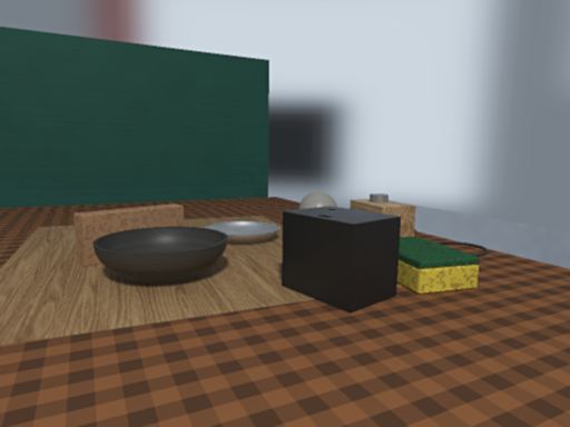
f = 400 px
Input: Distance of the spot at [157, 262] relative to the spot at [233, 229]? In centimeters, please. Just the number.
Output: 24.5
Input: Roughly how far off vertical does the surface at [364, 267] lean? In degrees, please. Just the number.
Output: 0
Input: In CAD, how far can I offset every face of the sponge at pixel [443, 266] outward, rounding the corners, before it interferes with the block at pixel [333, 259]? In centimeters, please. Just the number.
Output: 1.8
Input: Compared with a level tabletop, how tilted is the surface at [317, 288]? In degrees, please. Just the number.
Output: 90
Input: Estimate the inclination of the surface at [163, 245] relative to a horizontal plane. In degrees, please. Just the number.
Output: 51
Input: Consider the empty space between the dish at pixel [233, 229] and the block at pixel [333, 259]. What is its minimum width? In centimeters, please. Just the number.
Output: 12.5
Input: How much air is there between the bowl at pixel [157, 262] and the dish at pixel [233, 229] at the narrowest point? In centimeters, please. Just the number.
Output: 6.0
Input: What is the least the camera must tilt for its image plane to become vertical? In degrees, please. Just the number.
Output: 9
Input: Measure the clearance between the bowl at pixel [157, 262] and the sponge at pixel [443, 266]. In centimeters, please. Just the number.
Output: 13.7
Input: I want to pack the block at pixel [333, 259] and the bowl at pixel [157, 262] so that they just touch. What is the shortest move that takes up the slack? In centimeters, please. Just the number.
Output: 5.3
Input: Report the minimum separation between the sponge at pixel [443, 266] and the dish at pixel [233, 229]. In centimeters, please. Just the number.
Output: 13.1
